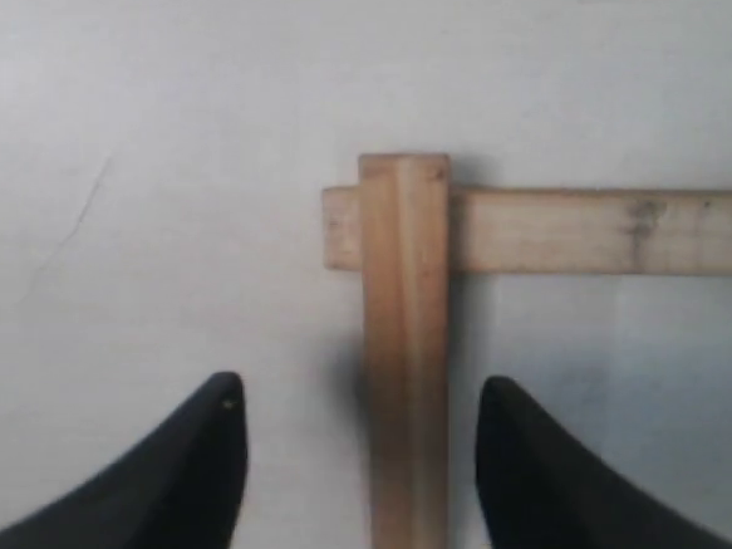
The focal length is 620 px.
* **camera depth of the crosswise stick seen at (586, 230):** 13.6 cm.
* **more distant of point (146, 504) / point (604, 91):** Point (604, 91).
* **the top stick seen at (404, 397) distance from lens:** 13.1 cm.
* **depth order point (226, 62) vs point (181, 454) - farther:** Point (226, 62).
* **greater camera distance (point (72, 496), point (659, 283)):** Point (659, 283).
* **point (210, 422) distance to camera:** 9.4 cm.
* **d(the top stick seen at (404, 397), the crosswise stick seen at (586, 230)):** 5.4 cm.
